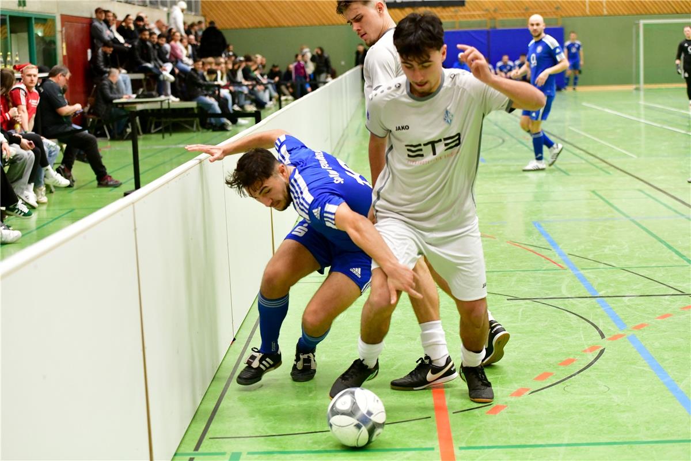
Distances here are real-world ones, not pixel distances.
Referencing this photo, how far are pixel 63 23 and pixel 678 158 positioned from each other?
13.3 metres

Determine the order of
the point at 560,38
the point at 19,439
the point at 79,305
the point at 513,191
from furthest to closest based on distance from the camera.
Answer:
the point at 560,38 > the point at 513,191 > the point at 79,305 > the point at 19,439

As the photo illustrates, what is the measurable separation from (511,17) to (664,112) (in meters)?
15.6

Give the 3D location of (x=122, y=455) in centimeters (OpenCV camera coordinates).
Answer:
(-79, 80, 289)

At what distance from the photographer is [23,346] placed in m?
2.10

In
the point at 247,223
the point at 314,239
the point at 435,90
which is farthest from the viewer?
the point at 247,223

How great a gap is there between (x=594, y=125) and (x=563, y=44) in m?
17.9

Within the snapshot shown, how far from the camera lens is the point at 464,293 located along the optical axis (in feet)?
13.1

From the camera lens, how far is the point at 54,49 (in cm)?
1786

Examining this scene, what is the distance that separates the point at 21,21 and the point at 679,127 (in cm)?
1397

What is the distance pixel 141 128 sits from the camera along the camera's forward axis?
19.2m

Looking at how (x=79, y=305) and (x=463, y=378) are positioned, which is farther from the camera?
(x=463, y=378)

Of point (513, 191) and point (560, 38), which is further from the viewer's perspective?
point (560, 38)

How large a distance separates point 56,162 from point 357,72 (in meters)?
18.0

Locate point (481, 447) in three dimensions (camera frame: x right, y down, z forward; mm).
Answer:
(615, 979, 3660)

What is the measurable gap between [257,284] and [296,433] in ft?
8.24

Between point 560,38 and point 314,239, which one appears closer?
point 314,239

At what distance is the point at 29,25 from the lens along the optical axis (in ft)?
55.1

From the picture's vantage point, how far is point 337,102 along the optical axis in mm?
16938

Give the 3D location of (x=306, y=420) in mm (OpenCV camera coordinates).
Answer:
(-196, 942, 4027)

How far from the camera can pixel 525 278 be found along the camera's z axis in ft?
21.6

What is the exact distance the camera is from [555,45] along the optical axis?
452 inches

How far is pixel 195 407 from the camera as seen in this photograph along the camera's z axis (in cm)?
412
